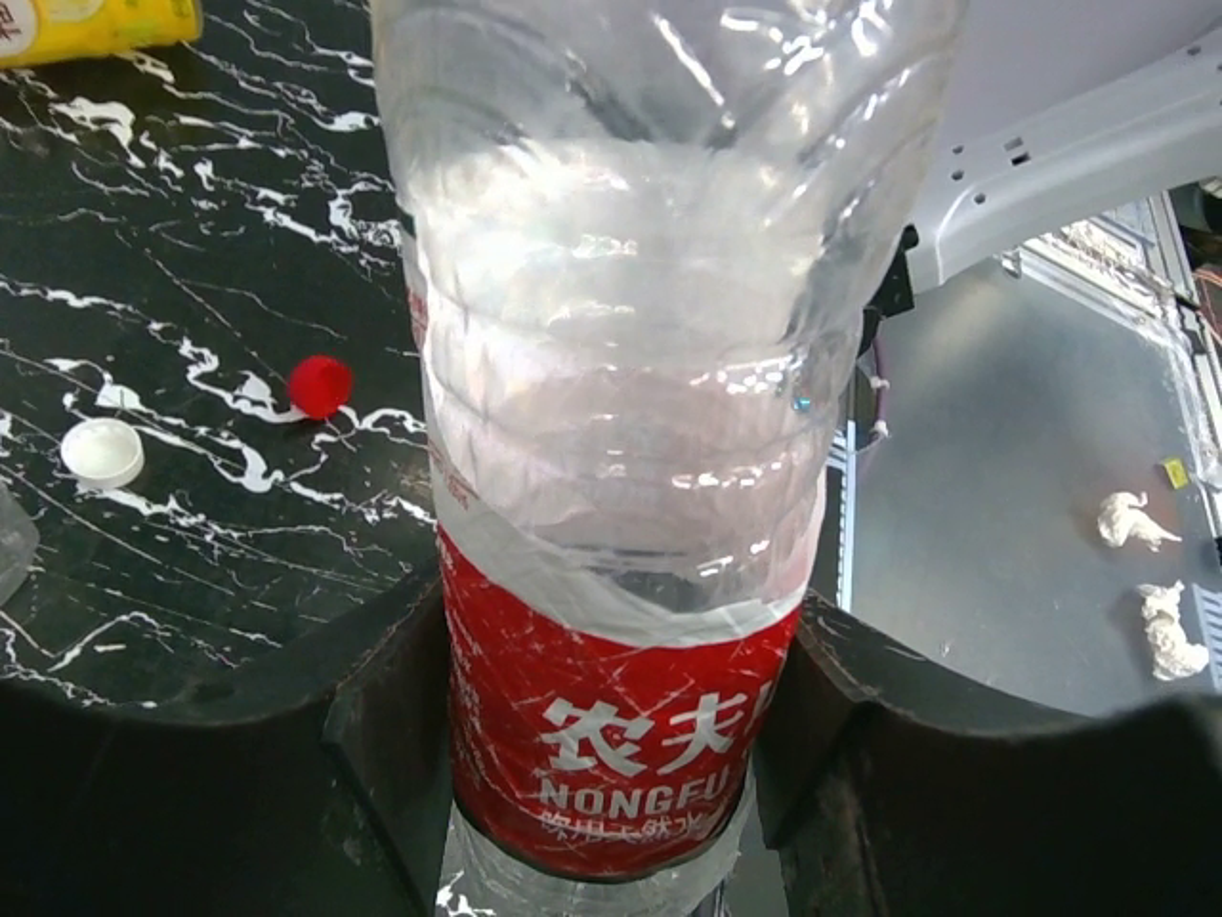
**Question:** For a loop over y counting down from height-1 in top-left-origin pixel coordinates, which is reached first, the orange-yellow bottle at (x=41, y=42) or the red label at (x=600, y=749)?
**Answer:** the red label

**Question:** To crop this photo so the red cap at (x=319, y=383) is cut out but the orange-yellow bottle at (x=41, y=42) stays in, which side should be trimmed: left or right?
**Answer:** right

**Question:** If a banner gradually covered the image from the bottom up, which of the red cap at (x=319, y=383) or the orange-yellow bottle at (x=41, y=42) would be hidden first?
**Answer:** the red cap

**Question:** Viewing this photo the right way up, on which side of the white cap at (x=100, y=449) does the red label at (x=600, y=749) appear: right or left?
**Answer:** right

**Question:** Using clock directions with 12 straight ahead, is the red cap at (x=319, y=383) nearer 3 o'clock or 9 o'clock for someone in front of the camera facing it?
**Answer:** 3 o'clock

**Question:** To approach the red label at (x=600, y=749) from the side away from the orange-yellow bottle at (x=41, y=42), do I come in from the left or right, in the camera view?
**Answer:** right

